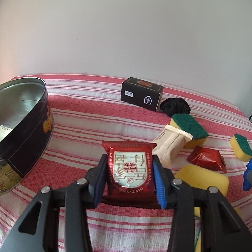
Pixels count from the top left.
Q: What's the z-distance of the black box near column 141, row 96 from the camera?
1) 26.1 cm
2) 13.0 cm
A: 1)
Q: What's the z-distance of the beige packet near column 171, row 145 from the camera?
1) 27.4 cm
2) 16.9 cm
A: 2)
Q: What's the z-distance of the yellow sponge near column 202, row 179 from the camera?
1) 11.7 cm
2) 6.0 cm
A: 1)
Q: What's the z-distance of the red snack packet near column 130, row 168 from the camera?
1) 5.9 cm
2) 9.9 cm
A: 2)
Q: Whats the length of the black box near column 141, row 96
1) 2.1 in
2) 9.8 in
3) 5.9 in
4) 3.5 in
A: 4)
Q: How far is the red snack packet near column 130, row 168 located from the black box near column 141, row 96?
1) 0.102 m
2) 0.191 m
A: 2)
